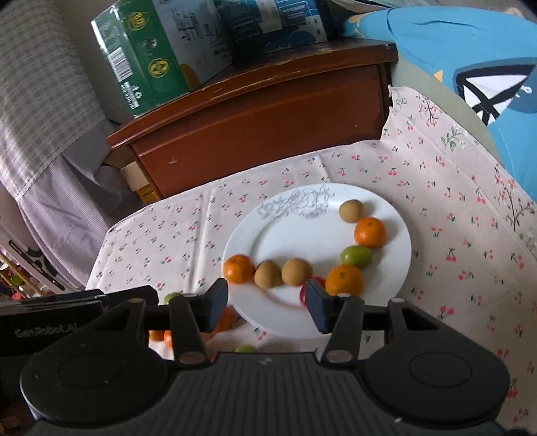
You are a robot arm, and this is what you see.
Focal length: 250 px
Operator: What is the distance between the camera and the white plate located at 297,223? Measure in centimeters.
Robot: About 30.1 cm.
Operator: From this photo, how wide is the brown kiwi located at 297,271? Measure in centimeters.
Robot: About 2.9 cm.
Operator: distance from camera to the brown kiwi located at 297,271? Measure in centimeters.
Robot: About 22.9 cm.
